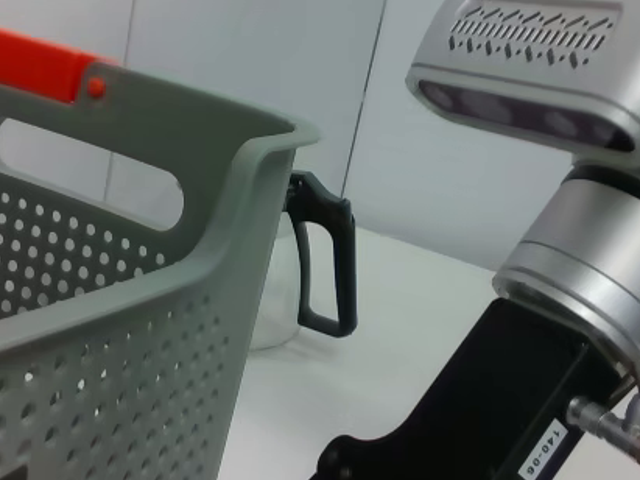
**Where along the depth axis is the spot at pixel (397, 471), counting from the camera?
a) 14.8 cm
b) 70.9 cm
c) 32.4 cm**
c

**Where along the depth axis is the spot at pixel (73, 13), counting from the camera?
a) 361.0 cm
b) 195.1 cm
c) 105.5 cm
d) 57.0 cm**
d

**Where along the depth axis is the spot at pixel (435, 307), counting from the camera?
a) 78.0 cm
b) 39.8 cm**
a

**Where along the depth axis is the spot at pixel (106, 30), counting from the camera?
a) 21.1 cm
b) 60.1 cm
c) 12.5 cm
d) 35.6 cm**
b

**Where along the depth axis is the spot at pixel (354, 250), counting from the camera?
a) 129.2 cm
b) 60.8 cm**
b

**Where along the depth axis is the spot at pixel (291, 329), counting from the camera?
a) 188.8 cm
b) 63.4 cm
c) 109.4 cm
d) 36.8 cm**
b

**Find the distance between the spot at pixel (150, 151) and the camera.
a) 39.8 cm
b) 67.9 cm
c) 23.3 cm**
a

